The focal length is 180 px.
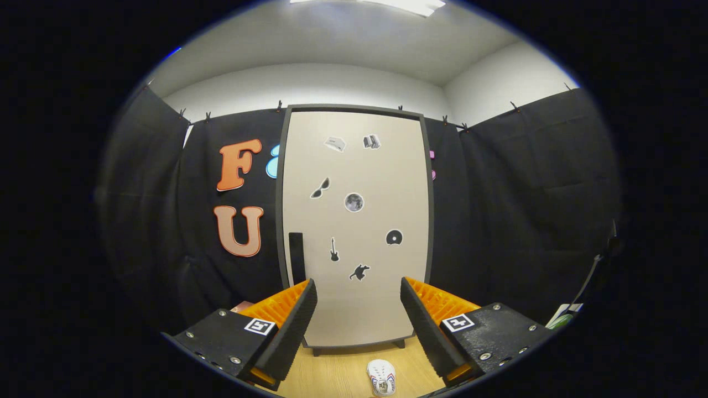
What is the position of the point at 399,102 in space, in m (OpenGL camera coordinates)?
(0.442, 1.314, -1.663)

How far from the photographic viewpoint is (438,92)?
6.143 feet

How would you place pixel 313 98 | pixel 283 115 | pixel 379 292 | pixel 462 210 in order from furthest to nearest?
pixel 313 98
pixel 462 210
pixel 283 115
pixel 379 292

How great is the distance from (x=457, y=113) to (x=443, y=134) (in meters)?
1.164

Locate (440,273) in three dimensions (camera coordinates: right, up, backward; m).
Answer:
(0.533, -0.509, -1.028)

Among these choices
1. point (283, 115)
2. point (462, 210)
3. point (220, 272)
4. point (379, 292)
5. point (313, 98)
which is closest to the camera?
point (379, 292)

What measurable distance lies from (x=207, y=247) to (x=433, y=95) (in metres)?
2.911

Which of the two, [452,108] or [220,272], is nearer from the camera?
[220,272]

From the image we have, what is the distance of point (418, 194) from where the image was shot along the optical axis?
16.76 inches

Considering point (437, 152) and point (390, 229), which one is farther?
point (437, 152)

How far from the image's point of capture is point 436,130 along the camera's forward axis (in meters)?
1.146

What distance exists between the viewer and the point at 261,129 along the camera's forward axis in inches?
34.81

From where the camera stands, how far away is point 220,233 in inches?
30.89

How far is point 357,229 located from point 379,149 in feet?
0.732

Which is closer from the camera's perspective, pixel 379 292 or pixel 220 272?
pixel 379 292

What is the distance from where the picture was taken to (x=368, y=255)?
0.392m

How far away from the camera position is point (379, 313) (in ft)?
1.286

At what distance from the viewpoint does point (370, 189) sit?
404 mm

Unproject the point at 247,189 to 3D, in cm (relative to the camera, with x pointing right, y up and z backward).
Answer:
(-59.5, 10.3, -83.7)

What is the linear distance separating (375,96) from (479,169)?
53.63 inches

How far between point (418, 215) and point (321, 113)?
0.383 meters

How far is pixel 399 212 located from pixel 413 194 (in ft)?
0.205

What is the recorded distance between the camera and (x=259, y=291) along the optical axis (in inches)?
30.80
